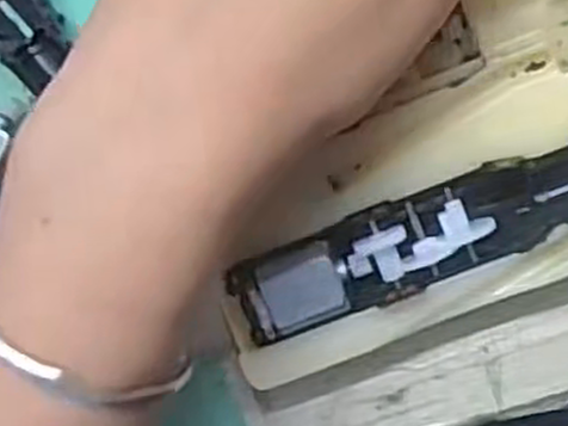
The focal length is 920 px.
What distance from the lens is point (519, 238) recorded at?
0.762 ft

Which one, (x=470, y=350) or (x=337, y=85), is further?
(x=470, y=350)

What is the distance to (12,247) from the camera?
200mm

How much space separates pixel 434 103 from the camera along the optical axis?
0.23m

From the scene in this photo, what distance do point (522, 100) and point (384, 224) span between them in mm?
47

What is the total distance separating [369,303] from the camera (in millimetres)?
240

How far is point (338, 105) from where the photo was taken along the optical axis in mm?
193

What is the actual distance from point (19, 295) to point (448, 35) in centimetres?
11.9

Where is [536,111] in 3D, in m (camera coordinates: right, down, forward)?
(0.064, -0.026, 0.228)

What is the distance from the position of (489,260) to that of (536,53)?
54mm

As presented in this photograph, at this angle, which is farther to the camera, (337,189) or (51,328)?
(337,189)

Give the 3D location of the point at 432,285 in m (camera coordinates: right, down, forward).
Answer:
(0.039, 0.019, 0.239)

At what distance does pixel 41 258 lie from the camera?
0.638 feet

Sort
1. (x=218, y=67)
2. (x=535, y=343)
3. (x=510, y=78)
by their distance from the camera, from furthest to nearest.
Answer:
(x=535, y=343) > (x=510, y=78) > (x=218, y=67)

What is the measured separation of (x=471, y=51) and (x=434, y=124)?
2.1 centimetres

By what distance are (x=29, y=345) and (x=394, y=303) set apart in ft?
0.30

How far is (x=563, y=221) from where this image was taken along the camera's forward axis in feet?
0.75

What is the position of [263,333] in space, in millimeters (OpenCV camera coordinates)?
(-5, 30, 239)

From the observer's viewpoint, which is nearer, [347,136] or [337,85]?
[337,85]

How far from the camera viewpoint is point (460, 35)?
23.1 centimetres

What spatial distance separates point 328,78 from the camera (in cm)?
18.9

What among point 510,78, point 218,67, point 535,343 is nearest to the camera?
point 218,67
